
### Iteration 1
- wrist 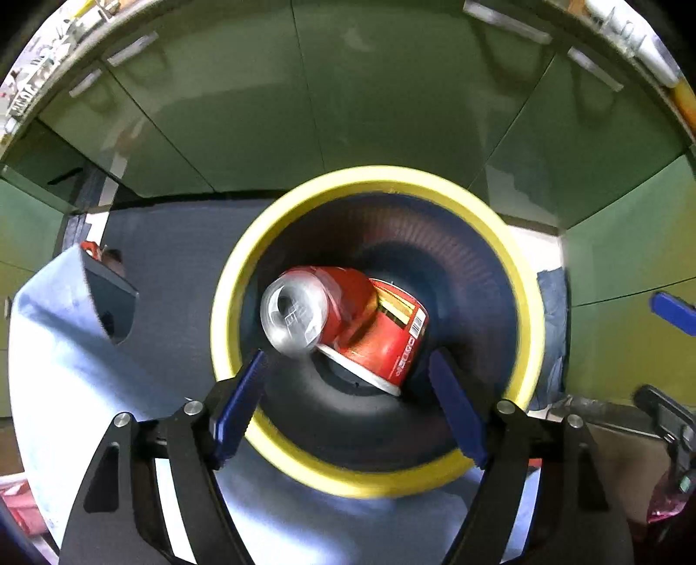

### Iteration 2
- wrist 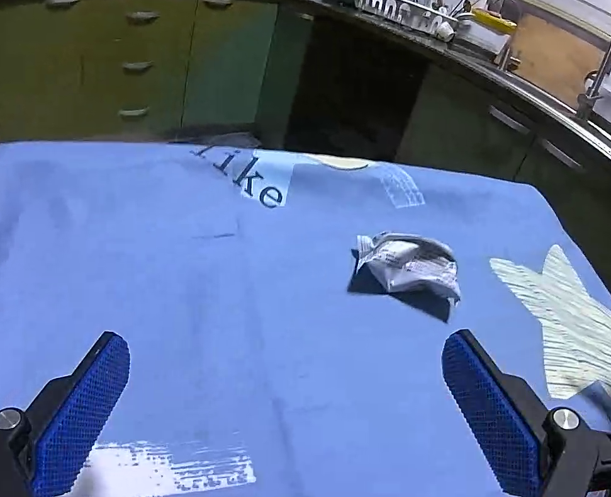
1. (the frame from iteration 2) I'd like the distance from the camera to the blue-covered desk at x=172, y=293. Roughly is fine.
It's roughly 22 cm from the lens.
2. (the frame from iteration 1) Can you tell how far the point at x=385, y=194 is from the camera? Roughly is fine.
The camera is 21 cm from the point at x=385, y=194.
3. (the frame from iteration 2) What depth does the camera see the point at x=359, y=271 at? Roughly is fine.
Its depth is about 28 cm.
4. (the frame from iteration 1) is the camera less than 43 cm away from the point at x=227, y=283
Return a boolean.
true
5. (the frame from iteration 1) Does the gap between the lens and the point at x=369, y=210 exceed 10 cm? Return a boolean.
true
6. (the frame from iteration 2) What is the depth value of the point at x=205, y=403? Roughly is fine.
Close to 18 cm.
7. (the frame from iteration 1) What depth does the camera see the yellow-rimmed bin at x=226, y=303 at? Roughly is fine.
Around 18 cm.
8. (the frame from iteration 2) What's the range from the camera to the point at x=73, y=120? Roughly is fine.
135 cm, roughly.
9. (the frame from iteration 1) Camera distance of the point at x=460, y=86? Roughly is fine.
Roughly 35 cm.
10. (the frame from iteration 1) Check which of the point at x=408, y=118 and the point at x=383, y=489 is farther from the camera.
Looks like the point at x=408, y=118.
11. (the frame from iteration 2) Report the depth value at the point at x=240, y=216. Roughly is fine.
29 cm or so.
